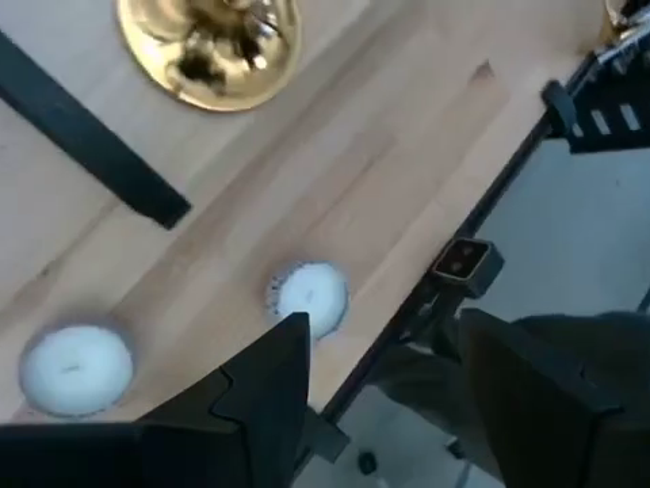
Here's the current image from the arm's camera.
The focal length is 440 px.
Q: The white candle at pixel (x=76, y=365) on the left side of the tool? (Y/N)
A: Y
